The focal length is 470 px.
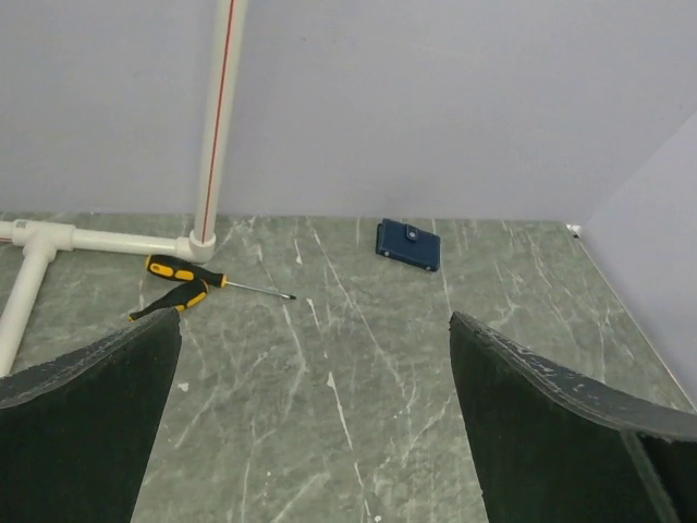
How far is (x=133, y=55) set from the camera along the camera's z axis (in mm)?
493

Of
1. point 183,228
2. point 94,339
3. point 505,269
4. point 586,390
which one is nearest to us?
point 586,390

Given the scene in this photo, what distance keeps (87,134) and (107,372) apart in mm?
549

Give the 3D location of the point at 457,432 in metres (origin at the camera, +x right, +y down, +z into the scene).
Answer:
(0.140, 0.219, 0.605)

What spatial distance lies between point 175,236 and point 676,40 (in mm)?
768

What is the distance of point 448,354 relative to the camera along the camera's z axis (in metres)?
0.680

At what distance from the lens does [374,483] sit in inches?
20.83

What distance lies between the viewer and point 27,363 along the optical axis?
0.488 meters

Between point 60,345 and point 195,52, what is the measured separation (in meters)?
0.358

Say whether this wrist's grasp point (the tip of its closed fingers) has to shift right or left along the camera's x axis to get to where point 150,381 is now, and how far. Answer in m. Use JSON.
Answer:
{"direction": "left", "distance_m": 0.042}

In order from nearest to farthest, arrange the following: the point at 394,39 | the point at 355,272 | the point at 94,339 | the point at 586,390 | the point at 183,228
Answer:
the point at 586,390 < the point at 94,339 < the point at 394,39 < the point at 183,228 < the point at 355,272

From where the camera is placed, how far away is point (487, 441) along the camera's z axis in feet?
0.369

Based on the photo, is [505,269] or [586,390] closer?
[586,390]

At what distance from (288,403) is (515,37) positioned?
543 mm

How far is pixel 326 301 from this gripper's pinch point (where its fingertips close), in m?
0.523

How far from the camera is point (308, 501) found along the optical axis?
0.495 meters

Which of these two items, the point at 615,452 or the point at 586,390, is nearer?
the point at 615,452

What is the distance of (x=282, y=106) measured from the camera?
1.970 ft

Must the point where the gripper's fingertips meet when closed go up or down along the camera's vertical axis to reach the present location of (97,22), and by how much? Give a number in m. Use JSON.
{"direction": "up", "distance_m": 0.258}

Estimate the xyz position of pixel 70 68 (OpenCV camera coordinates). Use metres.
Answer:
(-0.296, -0.205, 0.485)

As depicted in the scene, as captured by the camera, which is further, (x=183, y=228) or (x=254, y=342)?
(x=183, y=228)

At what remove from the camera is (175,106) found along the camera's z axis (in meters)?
0.553

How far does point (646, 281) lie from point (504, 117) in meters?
0.453

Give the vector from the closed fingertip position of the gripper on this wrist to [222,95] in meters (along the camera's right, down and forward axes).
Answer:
(-0.107, -0.175, 0.290)

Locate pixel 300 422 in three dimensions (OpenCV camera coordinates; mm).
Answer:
(-57, 188, 546)

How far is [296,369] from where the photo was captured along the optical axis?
0.586m

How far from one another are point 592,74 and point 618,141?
18.8cm
